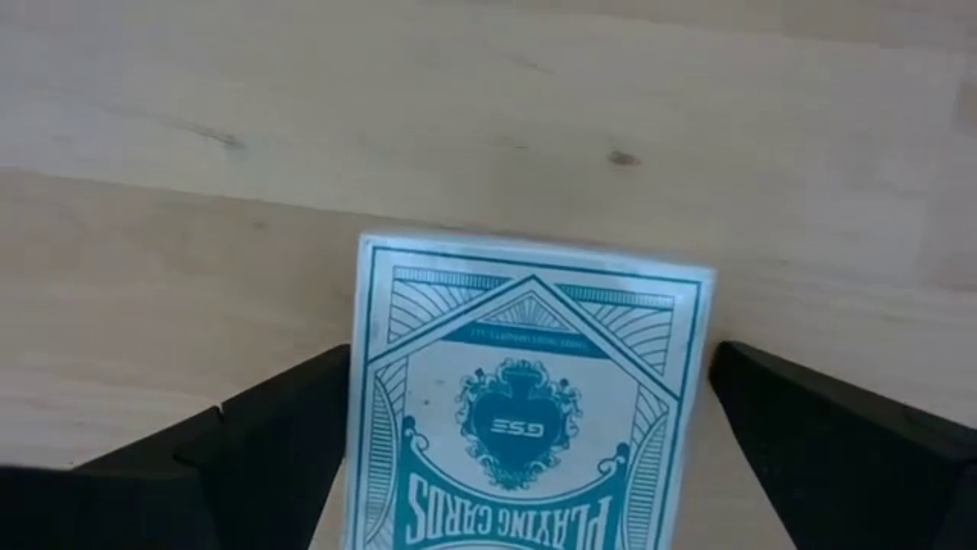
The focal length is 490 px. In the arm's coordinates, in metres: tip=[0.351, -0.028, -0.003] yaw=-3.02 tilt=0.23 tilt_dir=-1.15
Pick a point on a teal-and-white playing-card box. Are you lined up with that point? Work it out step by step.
Teal-and-white playing-card box: pixel (533, 413)
Going straight down, the gripper lands at: (537, 361)
Offset right in the image ≈ 0.000 m
Offset up in the image ≈ -0.004 m
Image right, in the arm's axes = (cos(yaw), sin(yaw)) = (cos(-3.02), sin(-3.02)) = (-0.993, -0.121)
Image up, in the arm's axes = (-sin(yaw), cos(yaw)) = (0.121, -0.993)
Move = offset right × image right + offset up × image up = 0.000 × (-0.993, -0.121) + (-0.004) × (0.121, -0.993) = (0.000, 0.004) m
Target = tip + move = (0.351, -0.028) + (0.000, 0.004) = (0.351, -0.024) m
Length of the move = √(0.000² + 0.004²) = 0.004 m
Lined up (within 0.02 m)? 0.004 < 0.02, so yes
